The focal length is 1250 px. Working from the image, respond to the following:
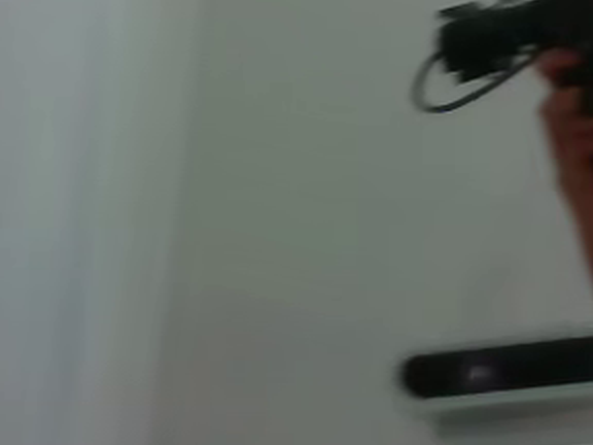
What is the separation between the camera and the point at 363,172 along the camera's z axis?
172.1 centimetres

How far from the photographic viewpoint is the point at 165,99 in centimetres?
159.5

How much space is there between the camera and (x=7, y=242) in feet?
3.55

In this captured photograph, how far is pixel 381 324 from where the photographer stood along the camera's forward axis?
169.3cm

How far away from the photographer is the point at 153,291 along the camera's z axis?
1608 mm

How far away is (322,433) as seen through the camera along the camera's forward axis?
167.5cm

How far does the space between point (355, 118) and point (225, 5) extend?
245 millimetres

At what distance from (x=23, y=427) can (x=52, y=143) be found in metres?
0.27

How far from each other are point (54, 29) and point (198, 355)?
25.91 inches

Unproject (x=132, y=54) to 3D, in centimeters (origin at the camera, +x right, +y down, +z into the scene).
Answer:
(-18.7, -19.3, 142.4)

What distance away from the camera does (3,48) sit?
3.380 ft

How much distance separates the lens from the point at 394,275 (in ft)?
5.58

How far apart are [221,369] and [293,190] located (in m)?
0.26

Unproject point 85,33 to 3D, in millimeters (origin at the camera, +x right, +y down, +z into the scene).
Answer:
(-212, -190, 1246)

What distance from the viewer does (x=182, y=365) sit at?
1695mm

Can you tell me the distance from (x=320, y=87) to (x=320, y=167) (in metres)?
0.11

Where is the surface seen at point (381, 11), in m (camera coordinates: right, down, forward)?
(0.118, -0.293, 1.750)

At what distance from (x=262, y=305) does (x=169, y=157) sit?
242mm
